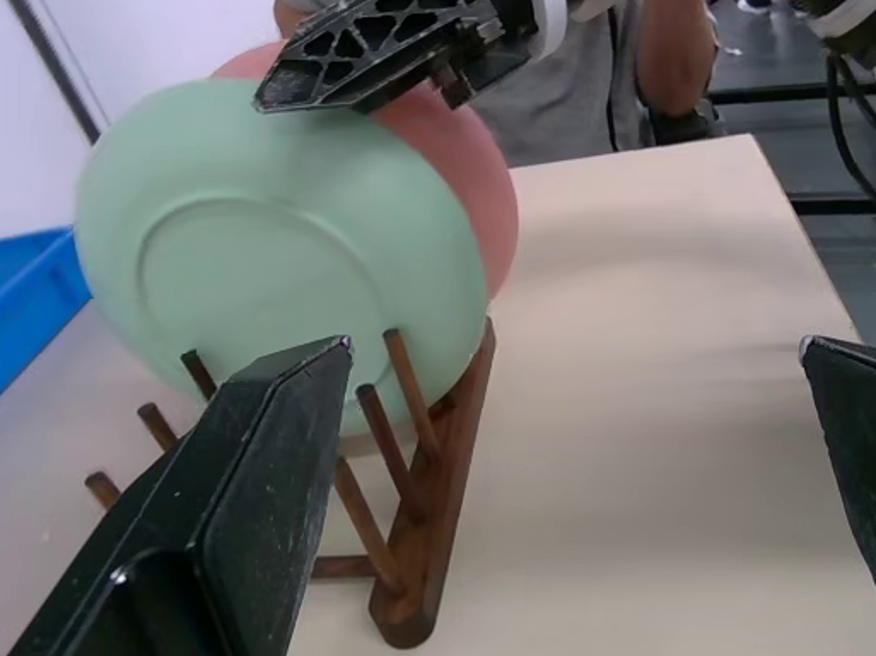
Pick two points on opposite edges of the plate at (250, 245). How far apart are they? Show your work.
True size ~ 17.6 cm
Opposite edges: (77, 198), (483, 309)
Apparent size = sqrt((483 - 77)**2 + (309 - 198)**2) = 421 px
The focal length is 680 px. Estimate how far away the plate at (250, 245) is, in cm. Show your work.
Distance = focal length * true size / apparent size = 680 * 17.6 / 421 = 28.4 cm
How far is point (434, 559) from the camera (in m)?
0.284
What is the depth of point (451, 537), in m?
0.305
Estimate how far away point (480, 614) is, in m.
0.273
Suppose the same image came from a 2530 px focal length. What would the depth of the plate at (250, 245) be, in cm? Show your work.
Distance = focal length * true size / apparent size = 2530 * 17.6 / 421 = 105.8 cm
